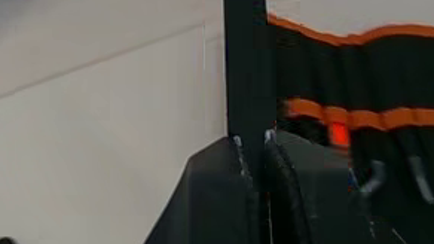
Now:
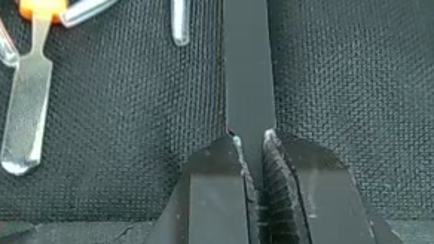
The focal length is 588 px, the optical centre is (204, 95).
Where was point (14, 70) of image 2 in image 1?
hidden
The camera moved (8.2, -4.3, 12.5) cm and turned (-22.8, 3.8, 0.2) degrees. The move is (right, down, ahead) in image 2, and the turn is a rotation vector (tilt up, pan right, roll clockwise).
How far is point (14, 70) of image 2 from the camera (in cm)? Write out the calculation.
In image 1: hidden, so can't triangulate
Depth by eye ≈ 12.4 cm
